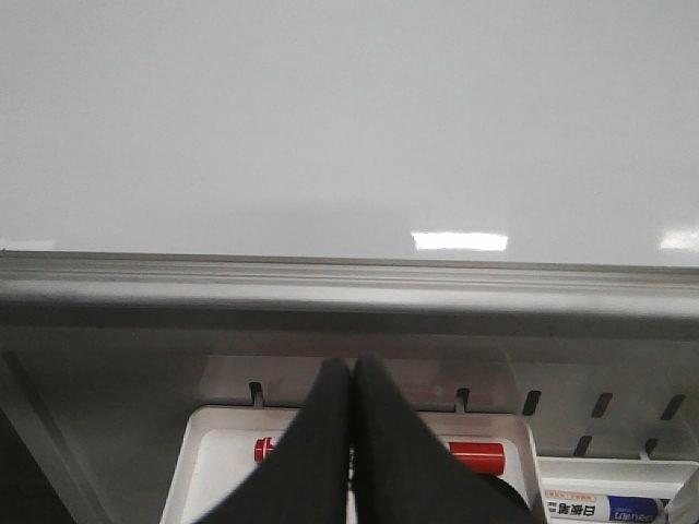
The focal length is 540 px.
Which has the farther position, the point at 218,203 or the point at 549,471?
the point at 549,471

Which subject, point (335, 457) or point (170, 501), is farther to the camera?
point (170, 501)

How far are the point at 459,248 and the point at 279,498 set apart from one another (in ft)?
0.542

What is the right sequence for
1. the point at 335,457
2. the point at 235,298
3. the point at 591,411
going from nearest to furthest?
the point at 335,457
the point at 235,298
the point at 591,411

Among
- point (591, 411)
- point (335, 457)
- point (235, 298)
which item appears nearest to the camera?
point (335, 457)

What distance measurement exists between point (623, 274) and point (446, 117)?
0.101m

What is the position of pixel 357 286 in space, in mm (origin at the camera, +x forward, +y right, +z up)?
(209, 5, -15)

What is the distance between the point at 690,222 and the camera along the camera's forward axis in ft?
0.747

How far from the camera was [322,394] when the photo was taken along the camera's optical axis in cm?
9.3

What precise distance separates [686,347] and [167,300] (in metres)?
0.221

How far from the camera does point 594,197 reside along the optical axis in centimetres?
23.1

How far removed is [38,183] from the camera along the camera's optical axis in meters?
0.220

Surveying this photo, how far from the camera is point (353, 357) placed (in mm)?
278

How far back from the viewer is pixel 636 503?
34.8 cm

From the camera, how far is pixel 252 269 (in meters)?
0.210

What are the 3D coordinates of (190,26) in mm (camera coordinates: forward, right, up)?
(275, -79, 113)

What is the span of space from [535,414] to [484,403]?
33 mm

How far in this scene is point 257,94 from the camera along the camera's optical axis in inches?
9.81

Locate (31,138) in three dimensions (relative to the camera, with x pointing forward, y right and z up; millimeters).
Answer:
(231, -134, 47)

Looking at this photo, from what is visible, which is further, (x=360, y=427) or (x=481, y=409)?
(x=481, y=409)

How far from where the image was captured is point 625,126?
9.72 inches

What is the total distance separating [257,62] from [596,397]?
26.5 centimetres

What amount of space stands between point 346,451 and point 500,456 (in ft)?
0.953
